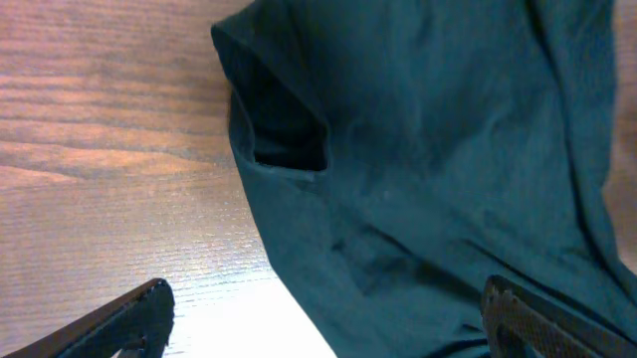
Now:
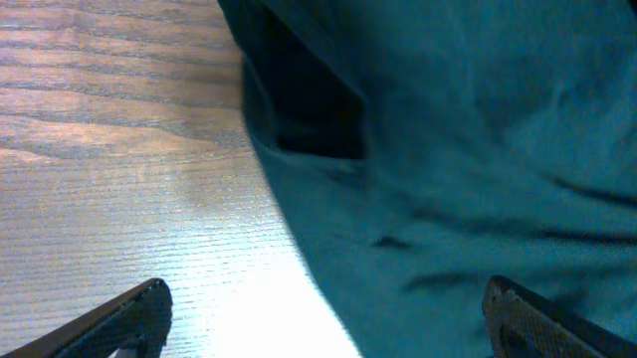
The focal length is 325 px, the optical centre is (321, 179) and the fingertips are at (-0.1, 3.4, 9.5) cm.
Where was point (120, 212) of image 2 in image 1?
[133, 223]
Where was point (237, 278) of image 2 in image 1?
[231, 279]
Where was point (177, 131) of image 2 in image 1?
[182, 155]
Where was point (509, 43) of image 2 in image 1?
[449, 85]
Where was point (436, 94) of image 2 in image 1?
[388, 123]
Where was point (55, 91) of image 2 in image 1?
[83, 124]
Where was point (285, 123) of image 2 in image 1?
[261, 142]
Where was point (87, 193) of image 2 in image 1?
[106, 207]
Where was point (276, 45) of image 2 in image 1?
[258, 82]
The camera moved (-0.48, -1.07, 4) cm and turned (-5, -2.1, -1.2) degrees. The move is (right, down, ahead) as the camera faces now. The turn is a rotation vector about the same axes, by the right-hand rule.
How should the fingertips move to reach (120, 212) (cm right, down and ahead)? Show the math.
Same point in image 1: (133, 223)
Lens distortion: small
Corrected for the turn = (133, 223) rotated by (5, 2.1, 1.2) degrees = (149, 190)
Disparity in x = 149 − 120 = 29 px
Pixels from centre = 149 − 321 = -172 px
Depth = (focal length × move right − pixels from centre × move ahead) / disparity = (325 × (-0.48) − (-172) × 4) / 29 = (-156 − (-688)) / 29 = 532 / 29 = 18.3 cm
Right of the camera = (x − centre x) × depth / focal length = (120 − 321) × 18.3 / 325 = -11.3 cm
Down from the camera = (y − centre y) × depth / focal length = (212 − 179) × 18.3 / 325 = 1.9 cm
From the fingertips = (right, down, depth) − fingertips = (-11.3, 1.9, 18.3) − (-0.1, 3.4, 9.5) = (-11.2, -1.5, 8.8) cm
Between the fingers? no
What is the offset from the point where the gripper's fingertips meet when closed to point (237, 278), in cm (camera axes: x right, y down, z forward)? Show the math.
Same point in image 1: (231, 279)
Lens distortion: small
Corrected for the turn = (231, 279) rotated by (5, 2.1, 1.2) degrees = (244, 246)
Disparity in y = 246 − 278 = -32 px
Pixels from centre = 246 − 179 = 67 px
Depth = (focal length × move down − pixels from centre × move ahead) / disparity = (325 × (-1.07) − 67 × 4) / (-32) = (-347.75 − 268) / (-32) = -615.75 / (-32) = 19.2 cm
Right of the camera = (x − centre x) × depth / focal length = (237 − 321) × 19.2 / 325 = -5.0 cm
Down from the camera = (y − centre y) × depth / focal length = (278 − 179) × 19.2 / 325 = 5.8 cm
From the fingertips = (right, down, depth) − fingertips = (-5.0, 5.8, 19.2) − (-0.1, 3.4, 9.5) = (-4.9, 2.4, 9.7) cm
Between the fingers? no
